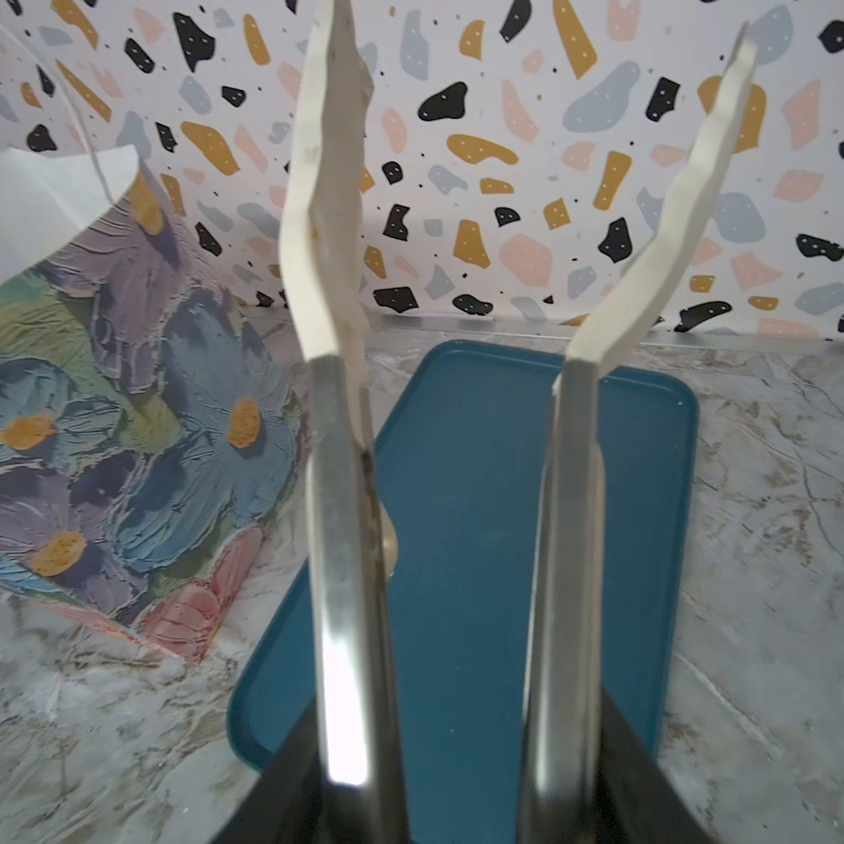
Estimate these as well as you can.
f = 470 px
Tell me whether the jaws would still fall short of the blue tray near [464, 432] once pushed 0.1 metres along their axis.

Yes

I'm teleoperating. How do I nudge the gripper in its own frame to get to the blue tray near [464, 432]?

Right: 0.008 metres; down: 0.122 metres; forward: 0.326 metres

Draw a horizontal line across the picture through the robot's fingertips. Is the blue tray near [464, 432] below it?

No

